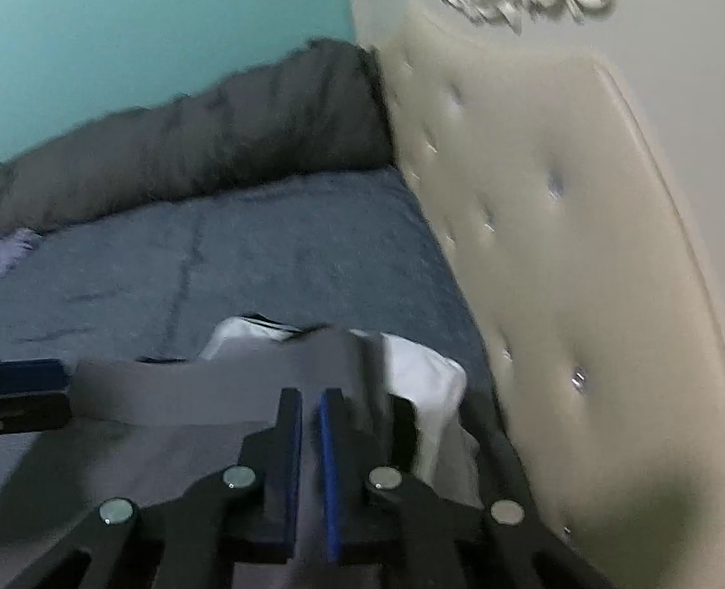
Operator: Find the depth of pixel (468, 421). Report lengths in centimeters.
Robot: 36.4 cm
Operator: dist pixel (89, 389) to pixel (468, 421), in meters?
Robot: 0.324 m
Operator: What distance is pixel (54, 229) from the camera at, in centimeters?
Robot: 74.9 cm
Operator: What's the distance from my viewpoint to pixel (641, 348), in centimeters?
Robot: 17.8 cm
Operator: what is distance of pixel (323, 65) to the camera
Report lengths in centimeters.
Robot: 63.5 cm
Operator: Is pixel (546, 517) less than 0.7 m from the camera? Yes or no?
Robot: yes
